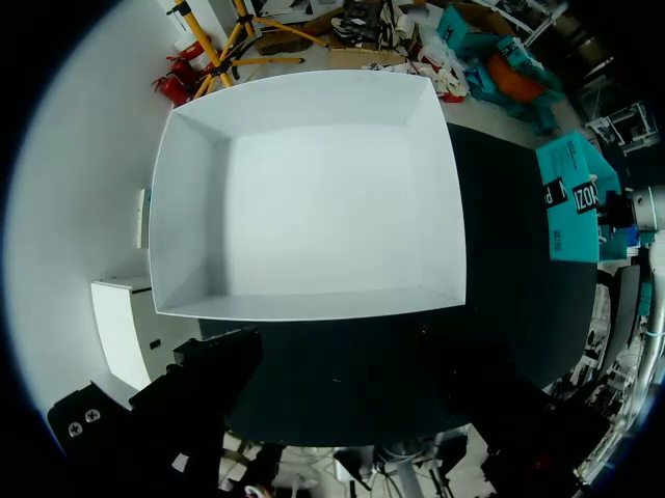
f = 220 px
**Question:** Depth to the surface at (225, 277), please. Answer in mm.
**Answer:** 344 mm

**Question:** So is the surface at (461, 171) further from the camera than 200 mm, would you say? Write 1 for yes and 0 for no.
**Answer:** 1

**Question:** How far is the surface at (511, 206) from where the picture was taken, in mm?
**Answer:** 348 mm

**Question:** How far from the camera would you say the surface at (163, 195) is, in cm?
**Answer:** 22.8 cm

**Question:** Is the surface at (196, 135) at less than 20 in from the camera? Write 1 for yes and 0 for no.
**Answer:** 1

